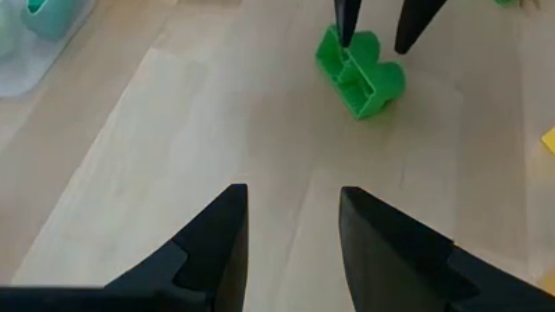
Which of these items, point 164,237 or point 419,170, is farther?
point 419,170

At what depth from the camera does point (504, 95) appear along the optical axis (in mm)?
356

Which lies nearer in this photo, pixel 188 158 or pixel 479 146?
pixel 188 158

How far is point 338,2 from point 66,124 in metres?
0.192

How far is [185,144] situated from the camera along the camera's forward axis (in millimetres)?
293

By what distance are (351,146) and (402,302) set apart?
9.46 inches

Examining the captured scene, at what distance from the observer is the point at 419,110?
0.336m

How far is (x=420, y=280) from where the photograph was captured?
68mm

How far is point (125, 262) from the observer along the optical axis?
0.251 meters

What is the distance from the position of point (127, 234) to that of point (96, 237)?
0.057 feet

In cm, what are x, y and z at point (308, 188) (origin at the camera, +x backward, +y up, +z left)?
(-29.1, -2.0, -1.9)

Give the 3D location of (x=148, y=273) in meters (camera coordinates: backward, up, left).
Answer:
(-0.064, -0.017, 0.019)

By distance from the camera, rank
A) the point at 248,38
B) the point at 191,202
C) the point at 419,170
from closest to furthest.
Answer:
1. the point at 191,202
2. the point at 419,170
3. the point at 248,38

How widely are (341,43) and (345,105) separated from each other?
0.170 feet

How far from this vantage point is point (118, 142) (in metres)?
0.286

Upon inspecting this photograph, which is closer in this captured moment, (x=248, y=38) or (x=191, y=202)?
(x=191, y=202)

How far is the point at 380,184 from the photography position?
0.987 ft

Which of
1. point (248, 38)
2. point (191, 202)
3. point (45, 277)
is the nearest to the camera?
point (45, 277)

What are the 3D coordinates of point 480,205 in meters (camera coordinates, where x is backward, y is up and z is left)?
(-0.305, -0.032, -0.131)

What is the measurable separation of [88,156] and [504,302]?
0.866 ft

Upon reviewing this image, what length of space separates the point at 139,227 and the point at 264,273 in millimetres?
77

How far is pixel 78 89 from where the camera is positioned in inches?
11.80

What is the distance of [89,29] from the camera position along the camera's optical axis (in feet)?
1.075
